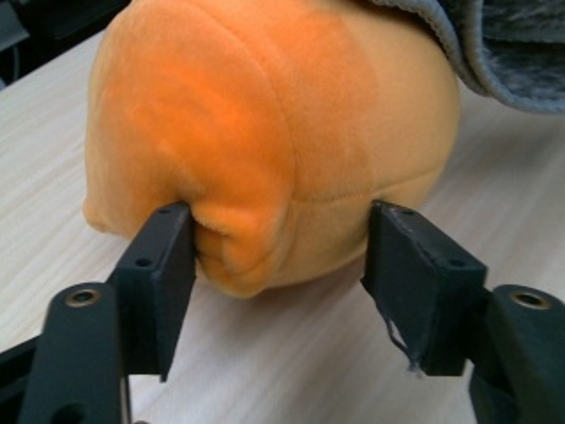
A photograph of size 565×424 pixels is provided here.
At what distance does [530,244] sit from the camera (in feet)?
0.51

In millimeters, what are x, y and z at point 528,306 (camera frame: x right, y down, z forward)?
(39, 15, 65)

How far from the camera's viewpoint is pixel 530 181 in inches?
6.89

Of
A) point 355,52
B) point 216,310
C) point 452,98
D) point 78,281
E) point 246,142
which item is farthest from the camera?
point 78,281

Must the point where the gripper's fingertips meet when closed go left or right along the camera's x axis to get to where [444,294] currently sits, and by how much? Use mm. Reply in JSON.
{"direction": "right", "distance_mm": 28}

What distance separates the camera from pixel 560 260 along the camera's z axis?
15.0 cm

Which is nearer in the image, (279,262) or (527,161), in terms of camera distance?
(279,262)

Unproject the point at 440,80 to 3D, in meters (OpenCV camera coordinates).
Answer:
(0.052, -0.043, 0.131)

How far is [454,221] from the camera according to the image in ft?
0.55

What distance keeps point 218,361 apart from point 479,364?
101 mm

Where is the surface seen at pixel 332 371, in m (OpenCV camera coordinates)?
(0.017, 0.056, 0.136)

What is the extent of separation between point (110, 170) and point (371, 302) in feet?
0.35

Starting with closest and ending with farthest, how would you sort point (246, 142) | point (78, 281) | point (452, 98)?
point (246, 142), point (452, 98), point (78, 281)

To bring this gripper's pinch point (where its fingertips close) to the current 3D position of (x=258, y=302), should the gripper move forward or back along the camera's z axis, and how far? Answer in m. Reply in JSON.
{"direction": "forward", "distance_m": 0.044}

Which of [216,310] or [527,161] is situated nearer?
[216,310]

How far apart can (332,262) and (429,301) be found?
47mm

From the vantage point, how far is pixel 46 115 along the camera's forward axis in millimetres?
294

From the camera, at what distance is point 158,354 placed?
72 millimetres

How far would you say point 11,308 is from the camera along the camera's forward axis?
0.577 feet

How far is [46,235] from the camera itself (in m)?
0.20

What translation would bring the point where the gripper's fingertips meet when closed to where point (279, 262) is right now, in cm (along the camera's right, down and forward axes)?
(-0.1, 0.6, -1.2)

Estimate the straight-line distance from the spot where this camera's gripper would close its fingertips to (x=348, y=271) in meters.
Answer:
0.06

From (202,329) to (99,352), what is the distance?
10.4cm

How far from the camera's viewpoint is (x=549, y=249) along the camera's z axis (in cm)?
15.3

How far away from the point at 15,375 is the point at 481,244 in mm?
159

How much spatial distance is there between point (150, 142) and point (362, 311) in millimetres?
100

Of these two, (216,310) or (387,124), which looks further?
(216,310)
